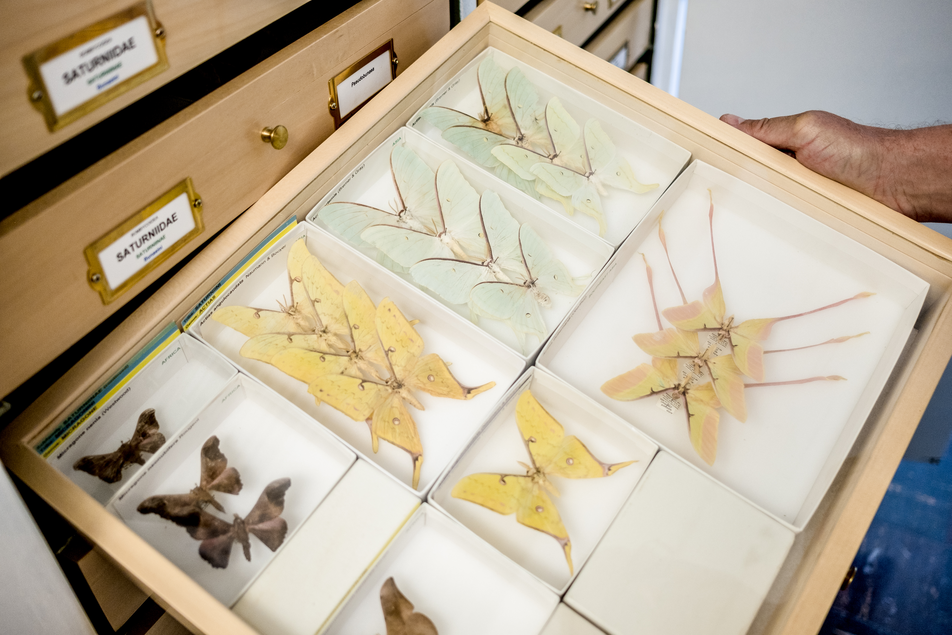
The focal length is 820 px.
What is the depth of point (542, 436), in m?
0.513
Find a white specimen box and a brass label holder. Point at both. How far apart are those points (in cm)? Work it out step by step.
White specimen box: pixel (752, 289), depth: about 58.7 cm
Brass label holder: pixel (144, 241), depth: about 48.0 cm
Difference in the image plane: about 39.1 cm
Depth difference = 58.7 - 48.0 = 10.7 cm
Straight-line distance = sqrt(difference in the image plane^2 + depth difference^2) = sqrt(39.1^2 + 10.7^2) = 40.5 cm
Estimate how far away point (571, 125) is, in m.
0.649
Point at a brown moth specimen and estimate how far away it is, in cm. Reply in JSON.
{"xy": [200, 492], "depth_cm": 48.8}
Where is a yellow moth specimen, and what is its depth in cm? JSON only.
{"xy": [394, 387], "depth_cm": 52.5}
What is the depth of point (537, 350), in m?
0.531
